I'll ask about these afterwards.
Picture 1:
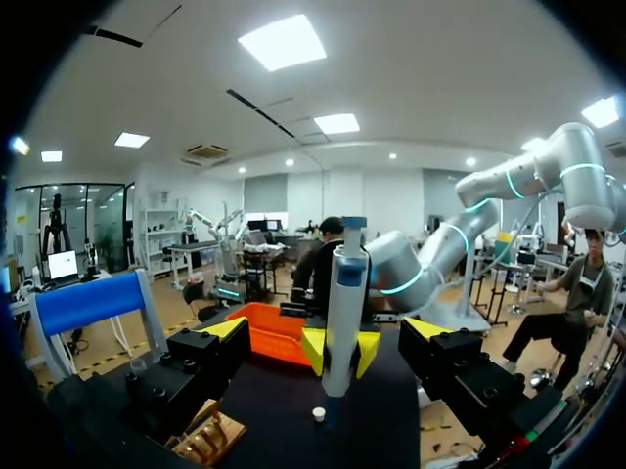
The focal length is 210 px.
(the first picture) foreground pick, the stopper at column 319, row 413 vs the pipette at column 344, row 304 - The pipette.
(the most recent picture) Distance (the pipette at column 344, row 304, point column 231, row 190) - 21.8 ft.
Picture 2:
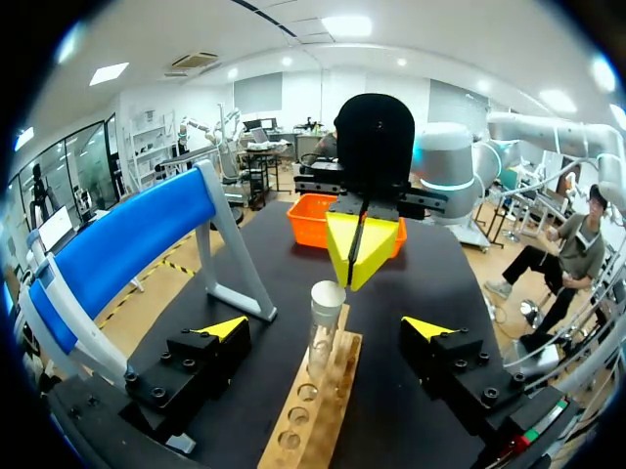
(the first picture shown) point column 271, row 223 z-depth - 19.0 ft.
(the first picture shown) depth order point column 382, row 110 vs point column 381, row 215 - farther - Point column 381, row 215.
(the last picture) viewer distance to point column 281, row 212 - 2.3 ft.
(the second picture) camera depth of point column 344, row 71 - 12.1 ft.
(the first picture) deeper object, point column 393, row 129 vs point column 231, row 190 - Point column 231, row 190.
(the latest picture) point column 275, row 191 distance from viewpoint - 9.7 ft.
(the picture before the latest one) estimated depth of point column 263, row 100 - 6.6 ft.
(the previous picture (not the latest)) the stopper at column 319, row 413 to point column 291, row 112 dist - 10.0 ft.
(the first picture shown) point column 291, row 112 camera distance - 8.0 ft.
